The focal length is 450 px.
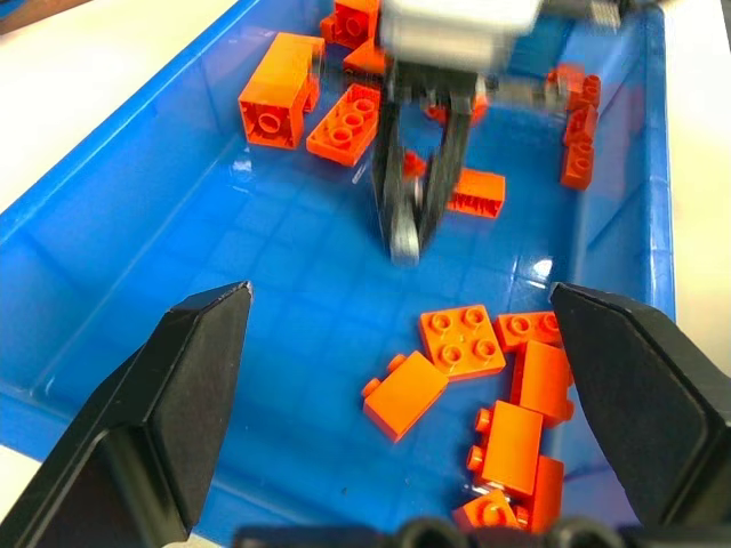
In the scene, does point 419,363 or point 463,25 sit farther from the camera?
point 419,363

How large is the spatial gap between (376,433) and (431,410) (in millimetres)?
23

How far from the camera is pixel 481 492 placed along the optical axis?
0.16 meters

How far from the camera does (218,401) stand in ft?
0.26

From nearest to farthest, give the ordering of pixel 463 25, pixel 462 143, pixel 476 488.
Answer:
pixel 463 25, pixel 476 488, pixel 462 143

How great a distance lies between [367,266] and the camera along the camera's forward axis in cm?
21.5

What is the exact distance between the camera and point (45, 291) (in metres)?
0.17

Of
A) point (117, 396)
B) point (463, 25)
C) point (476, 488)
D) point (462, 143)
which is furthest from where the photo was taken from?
point (462, 143)

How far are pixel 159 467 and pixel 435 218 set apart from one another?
6.47 inches

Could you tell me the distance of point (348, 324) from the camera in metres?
0.20

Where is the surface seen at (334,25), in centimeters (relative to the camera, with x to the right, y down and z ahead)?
(-2.1, -17.3, 31.2)

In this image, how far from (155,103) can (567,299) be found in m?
0.19

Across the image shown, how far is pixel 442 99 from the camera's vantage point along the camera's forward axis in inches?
7.10

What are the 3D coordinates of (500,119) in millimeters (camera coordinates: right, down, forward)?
(85, -98, 283)

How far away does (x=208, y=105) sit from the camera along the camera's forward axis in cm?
23.0

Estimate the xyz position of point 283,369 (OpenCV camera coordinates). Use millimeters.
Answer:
(-33, 39, 186)

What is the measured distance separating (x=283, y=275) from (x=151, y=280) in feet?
0.20

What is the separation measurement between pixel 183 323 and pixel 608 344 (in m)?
0.07

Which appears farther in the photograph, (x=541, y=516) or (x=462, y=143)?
(x=462, y=143)

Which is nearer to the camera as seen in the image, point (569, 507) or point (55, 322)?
point (569, 507)

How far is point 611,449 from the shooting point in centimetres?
7.8

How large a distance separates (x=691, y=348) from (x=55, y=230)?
192mm

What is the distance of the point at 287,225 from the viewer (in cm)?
22.7
